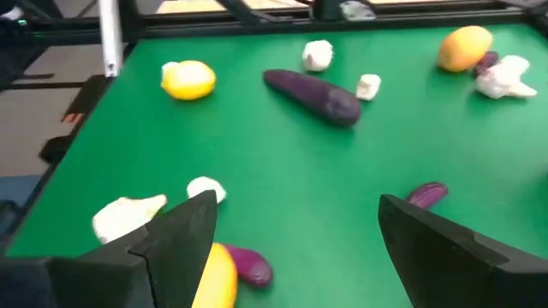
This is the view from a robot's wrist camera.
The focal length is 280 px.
> To get the tool pointing straight at the orange-yellow fruit at <189, 78>, which way do I go and by how much? [meters] Round it.
left 0.13 m, up 0.02 m
> how far left or right do the fingers have to go to be in line with the yellow fruit at <465, 46>
[meters] Round it.
right 0.25 m
> Compute the distance along the gripper's forward axis from the finger tips to the orange-yellow fruit at <189, 78>. [meters] Round it.
0.29 m
> How far is it, along the gripper's heading, from the fingertips to the yellow fruit at <465, 46>? [meters] Round it.
0.32 m
> In this wrist-cam shot, should you move up or down to point straight at the yellow fruit at <465, 46>?
up
